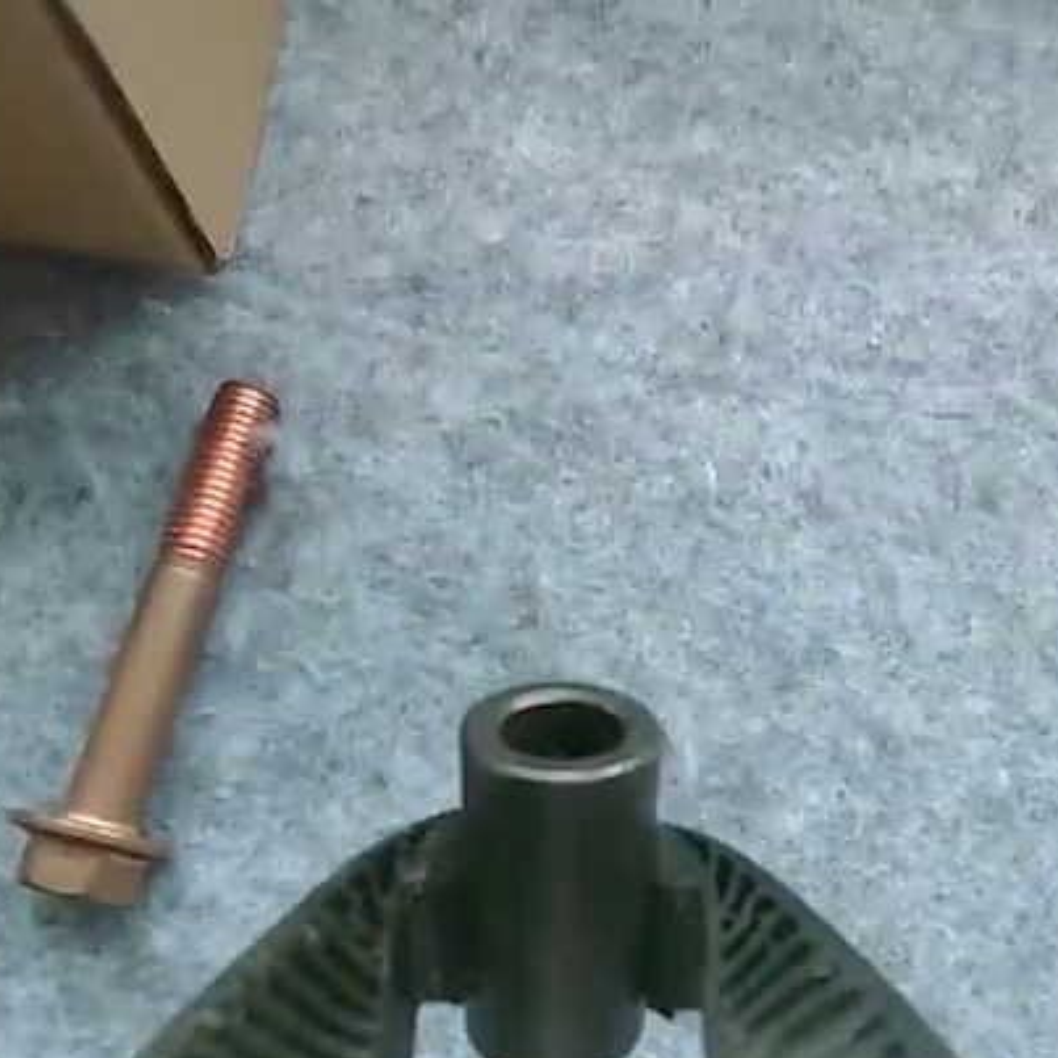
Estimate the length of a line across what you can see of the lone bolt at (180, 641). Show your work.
Physical span ≈ 6.8 cm
Edge pixels: (60, 896), (272, 447)
Apparent span = √((272 − 60)² + (896 − 447)²) = 497 px
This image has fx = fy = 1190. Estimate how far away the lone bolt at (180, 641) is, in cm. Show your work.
Distance = focal length × physical span ÷ apparent span = 1190 × 6.8 ÷ 497 = 16.3 cm
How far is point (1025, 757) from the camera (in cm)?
17.5
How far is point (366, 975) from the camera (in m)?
0.098
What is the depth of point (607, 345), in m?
0.185
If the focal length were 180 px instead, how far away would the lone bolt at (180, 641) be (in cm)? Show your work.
Distance = focal length × physical span ÷ apparent span = 180 × 6.8 ÷ 497 = 2.5 cm
